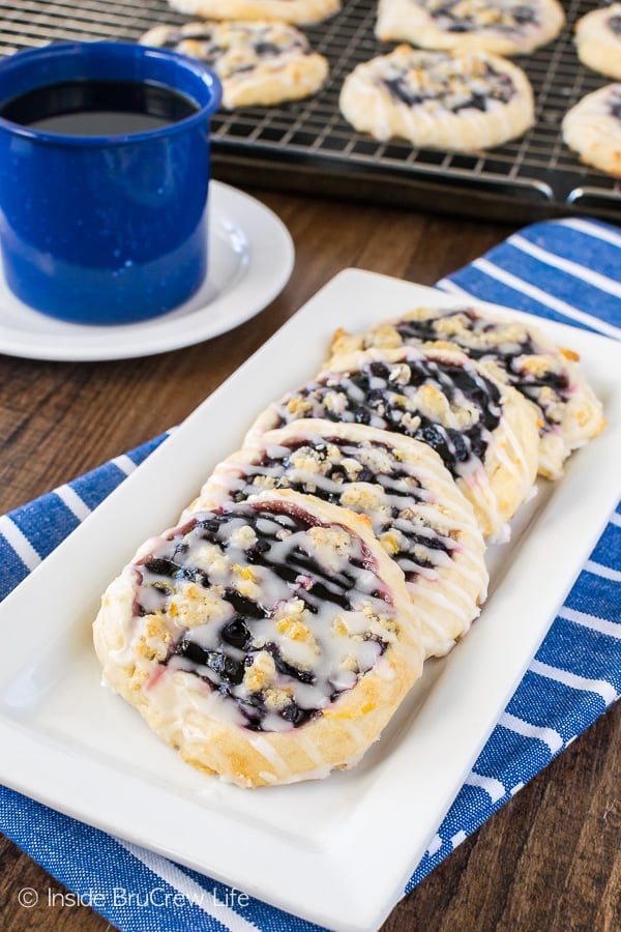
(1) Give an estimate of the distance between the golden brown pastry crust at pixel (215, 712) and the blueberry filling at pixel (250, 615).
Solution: 3.1 cm
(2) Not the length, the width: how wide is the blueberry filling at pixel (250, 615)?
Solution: It's about 6.5 cm across.
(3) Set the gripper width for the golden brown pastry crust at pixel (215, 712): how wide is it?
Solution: Just about 9.0 cm.
